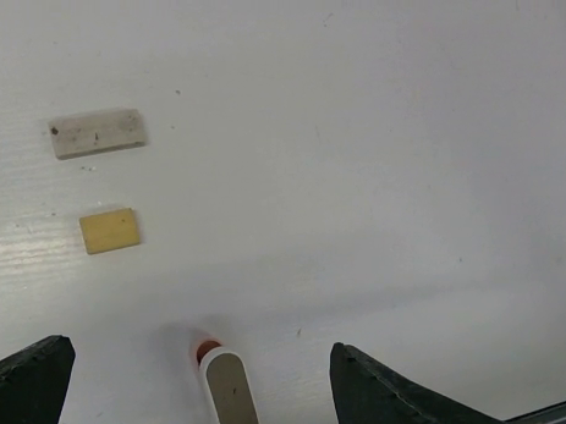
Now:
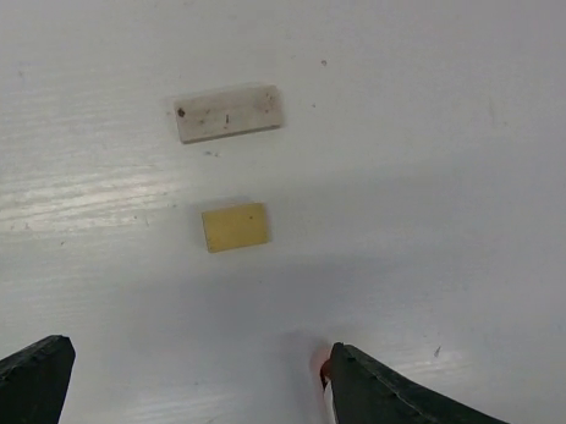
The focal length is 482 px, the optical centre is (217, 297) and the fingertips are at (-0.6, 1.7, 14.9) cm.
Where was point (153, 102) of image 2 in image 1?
[28, 124]
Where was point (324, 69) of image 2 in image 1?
[178, 97]
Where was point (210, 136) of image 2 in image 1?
[82, 151]
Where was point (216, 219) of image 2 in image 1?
[93, 223]
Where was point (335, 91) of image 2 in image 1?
[189, 114]
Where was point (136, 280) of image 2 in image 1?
[21, 283]
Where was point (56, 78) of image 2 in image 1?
out of view
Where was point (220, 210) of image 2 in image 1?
[96, 215]
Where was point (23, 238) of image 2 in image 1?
out of view
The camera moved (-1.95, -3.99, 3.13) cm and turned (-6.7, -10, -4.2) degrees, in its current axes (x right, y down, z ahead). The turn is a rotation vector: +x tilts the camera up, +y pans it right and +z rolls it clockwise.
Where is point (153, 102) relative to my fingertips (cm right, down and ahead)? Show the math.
In image 1: (28, 124)
Lens distortion: small
Without the rotation = (28, 124) rotated by (6.7, 10, 4.2) degrees = (128, 57)
Parallax in y = 57 - 102 = -45 px
Pixels from centre = 57 - 297 = -240 px
Depth = (focal length * move down - pixels from centre * move ahead) / parallax = (482 * (-3.99) - (-240) * 3.13) / (-45) = (-1923.18 - (-751.2)) / (-45) = -1171.98 / (-45) = 26.0 cm
Right of the camera = (x - centre x) * depth / focal length = (153 - 217) * 26.0 / 482 = -3.5 cm
Down from the camera = (y - centre y) * depth / focal length = (102 - 297) * 26.0 / 482 = -10.5 cm
From the fingertips = (right, down, depth) - fingertips = (-3.5, -10.5, 26.0) - (-0.6, 1.7, 14.9) = (-2.9, -12.2, 11.1) cm
Is that point where the fingertips would close? no
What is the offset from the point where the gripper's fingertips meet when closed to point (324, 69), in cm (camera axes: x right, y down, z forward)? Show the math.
In image 1: (178, 97)
Lens distortion: small
Without the rotation = (178, 97) rotated by (6.7, 10, 4.2) degrees = (280, 27)
Parallax in x = 280 - 324 = -44 px
Pixels from centre = 280 - 217 = 63 px
Depth = (focal length * move right - pixels from centre * move ahead) / parallax = (482 * (-1.95) - 63 * 3.13) / (-44) = (-939.9 - 197.19) / (-44) = -1137.09 / (-44) = 25.8 cm
Right of the camera ~ 5.8 cm
Down from the camera ~ -12.4 cm
From the fingertips = (right, down, depth) - fingertips = (5.8, -12.4, 25.8) - (-0.6, 1.7, 14.9) = (6.4, -14.1, 10.9) cm
Is that point where the fingertips would close? no
